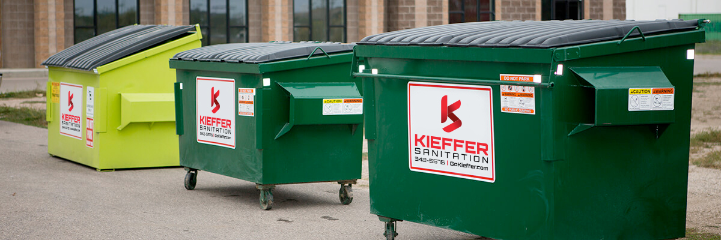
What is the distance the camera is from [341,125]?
6859 millimetres

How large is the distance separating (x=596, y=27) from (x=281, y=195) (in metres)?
3.92

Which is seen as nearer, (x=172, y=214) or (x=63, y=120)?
(x=172, y=214)

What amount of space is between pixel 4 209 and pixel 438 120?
3.81m

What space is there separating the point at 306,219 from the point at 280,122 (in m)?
0.82

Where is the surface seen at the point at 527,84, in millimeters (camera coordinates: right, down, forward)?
(838, -179, 4168)

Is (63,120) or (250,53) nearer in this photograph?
(250,53)

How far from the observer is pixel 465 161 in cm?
467

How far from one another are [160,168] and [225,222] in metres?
3.08

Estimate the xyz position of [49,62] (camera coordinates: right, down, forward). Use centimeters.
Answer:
(-354, -66, 948)

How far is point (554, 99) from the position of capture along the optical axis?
13.4 feet

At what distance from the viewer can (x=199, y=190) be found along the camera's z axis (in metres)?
7.76

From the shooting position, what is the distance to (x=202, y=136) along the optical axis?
24.3 ft

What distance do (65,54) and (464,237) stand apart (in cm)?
579

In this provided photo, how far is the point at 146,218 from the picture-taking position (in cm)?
631

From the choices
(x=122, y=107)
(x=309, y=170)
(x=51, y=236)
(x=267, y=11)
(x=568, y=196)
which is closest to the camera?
(x=568, y=196)

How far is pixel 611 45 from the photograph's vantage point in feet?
13.8

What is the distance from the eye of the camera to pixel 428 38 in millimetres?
4871

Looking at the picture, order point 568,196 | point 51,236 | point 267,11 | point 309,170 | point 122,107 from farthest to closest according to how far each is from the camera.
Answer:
point 267,11
point 122,107
point 309,170
point 51,236
point 568,196

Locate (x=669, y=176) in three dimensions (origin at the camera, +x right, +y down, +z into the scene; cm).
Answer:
(171, 31, 460)

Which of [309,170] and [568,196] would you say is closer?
[568,196]

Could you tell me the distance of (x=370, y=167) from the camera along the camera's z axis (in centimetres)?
535

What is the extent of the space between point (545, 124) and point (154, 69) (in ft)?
18.5
